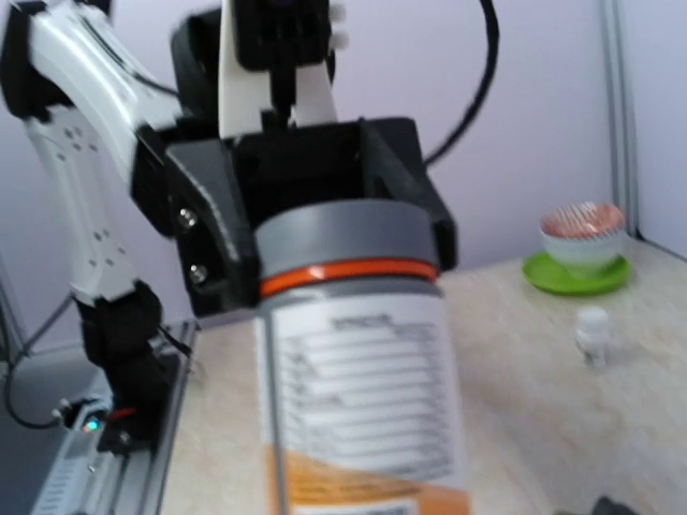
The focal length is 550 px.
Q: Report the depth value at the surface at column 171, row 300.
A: That's 0.825 m.
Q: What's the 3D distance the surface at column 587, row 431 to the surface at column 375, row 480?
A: ~0.402 m
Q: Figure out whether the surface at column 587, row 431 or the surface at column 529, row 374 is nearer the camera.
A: The surface at column 587, row 431, it seems.
